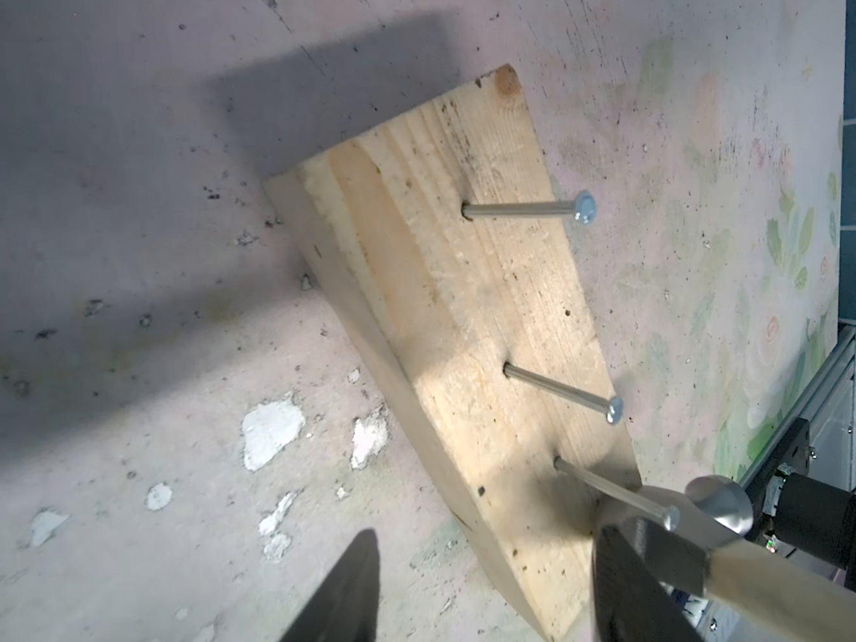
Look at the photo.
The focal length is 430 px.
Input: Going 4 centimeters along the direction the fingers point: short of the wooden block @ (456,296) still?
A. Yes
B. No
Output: A.
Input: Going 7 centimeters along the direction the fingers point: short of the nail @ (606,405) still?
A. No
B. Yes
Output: A.
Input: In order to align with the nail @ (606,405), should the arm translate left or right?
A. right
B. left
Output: A.
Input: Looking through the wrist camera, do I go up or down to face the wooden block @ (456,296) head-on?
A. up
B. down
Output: A.
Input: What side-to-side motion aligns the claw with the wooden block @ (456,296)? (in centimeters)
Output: 1.0 centimeters left
